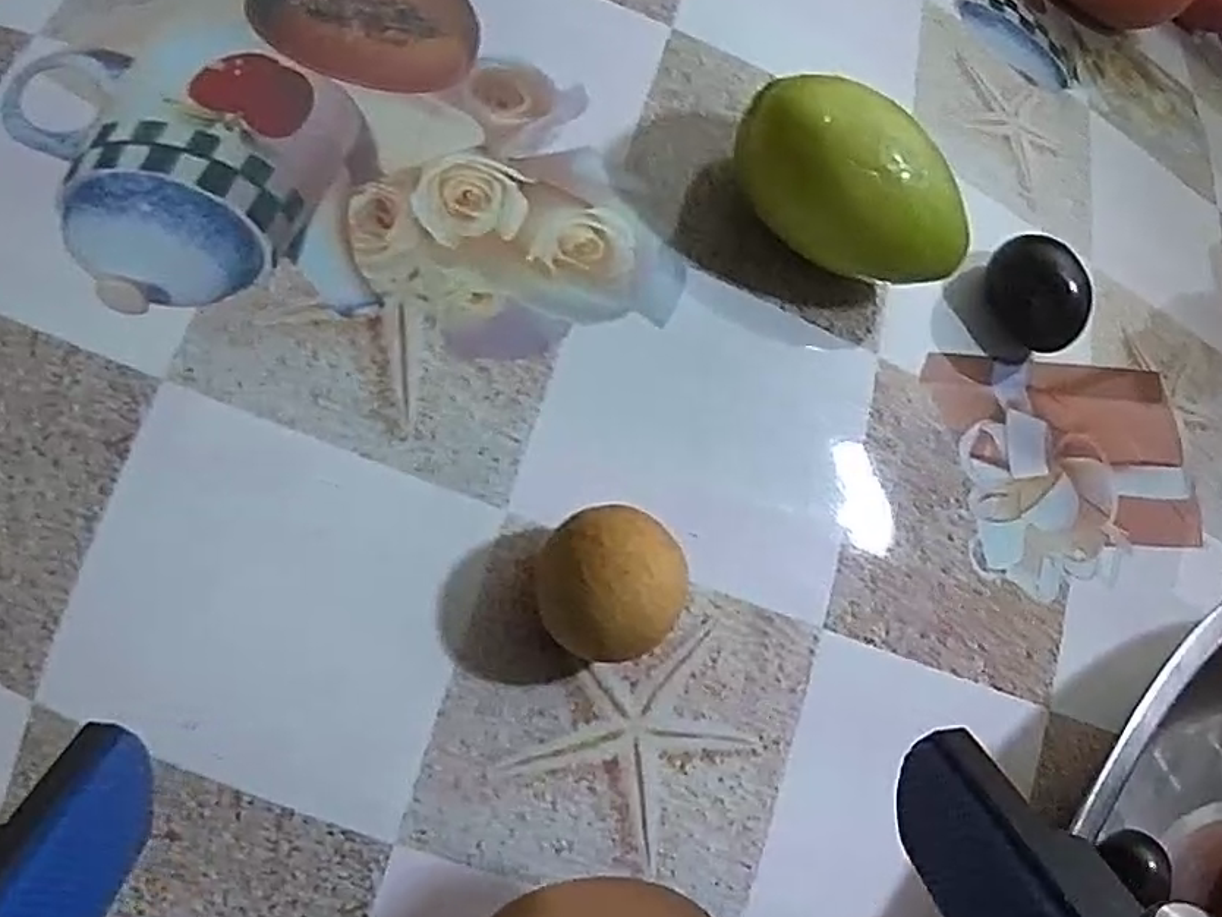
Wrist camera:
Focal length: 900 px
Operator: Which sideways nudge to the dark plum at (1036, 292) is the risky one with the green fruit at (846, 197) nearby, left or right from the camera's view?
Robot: left
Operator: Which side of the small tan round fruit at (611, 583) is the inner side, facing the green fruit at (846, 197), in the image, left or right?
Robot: right
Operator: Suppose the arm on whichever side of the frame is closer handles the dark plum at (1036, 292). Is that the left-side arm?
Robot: no
